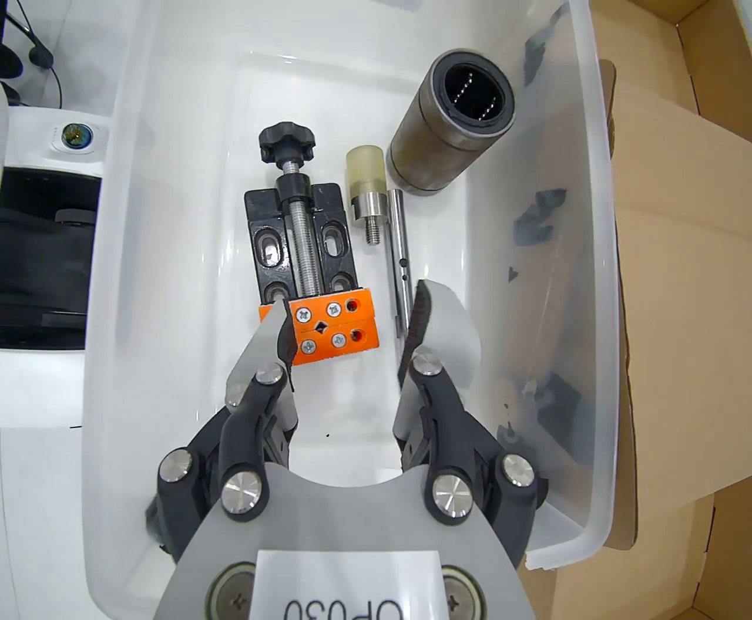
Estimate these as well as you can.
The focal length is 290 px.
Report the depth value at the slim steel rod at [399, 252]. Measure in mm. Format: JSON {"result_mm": 191}
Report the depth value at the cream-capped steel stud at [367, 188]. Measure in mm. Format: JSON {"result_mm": 179}
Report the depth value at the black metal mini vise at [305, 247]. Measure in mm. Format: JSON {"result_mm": 156}
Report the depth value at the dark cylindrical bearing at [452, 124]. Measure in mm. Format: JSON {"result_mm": 133}
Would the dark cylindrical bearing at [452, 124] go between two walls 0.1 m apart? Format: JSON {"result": true}
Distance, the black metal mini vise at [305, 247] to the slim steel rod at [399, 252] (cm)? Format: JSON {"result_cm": 6.6}
